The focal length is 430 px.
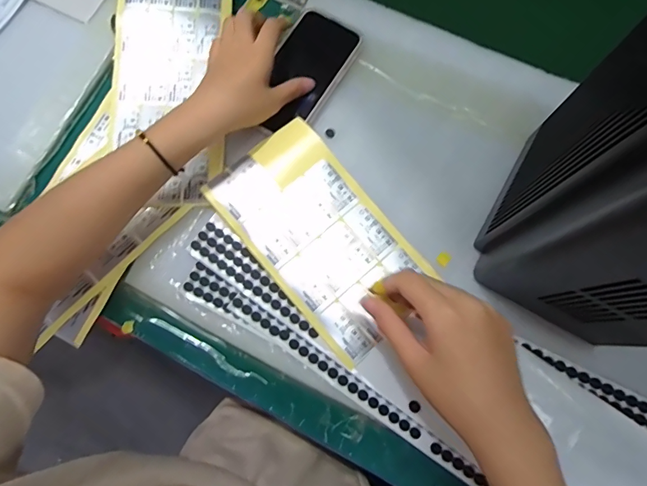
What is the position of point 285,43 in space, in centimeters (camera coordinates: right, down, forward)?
(-4.1, -21.4, 46.2)

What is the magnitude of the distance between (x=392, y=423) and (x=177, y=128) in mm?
316

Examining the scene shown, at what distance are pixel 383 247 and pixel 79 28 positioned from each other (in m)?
0.41

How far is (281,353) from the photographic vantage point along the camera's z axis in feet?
1.30

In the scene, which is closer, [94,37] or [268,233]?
[268,233]

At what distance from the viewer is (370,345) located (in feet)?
1.28

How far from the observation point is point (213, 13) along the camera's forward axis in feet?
1.58

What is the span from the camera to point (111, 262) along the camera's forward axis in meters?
0.42

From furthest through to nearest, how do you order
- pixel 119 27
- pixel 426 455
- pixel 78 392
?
1. pixel 78 392
2. pixel 119 27
3. pixel 426 455

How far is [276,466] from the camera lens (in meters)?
0.48

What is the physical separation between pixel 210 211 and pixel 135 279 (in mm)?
97

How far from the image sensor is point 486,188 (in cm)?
43.0

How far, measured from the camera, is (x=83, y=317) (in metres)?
0.41

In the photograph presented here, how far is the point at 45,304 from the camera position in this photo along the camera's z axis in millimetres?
340

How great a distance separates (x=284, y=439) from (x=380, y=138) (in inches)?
14.32

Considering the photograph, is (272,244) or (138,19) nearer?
(272,244)

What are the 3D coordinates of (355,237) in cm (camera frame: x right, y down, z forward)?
(3.1, -0.6, 41.0)

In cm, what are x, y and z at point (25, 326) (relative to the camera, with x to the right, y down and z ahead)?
(-22.7, 6.4, 32.8)

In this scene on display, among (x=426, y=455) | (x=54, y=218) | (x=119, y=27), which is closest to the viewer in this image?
(x=54, y=218)

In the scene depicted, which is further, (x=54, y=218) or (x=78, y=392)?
(x=78, y=392)

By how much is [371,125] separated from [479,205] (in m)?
0.14

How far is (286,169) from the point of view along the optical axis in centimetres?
41.6

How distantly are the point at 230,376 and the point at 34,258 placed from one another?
0.616ft
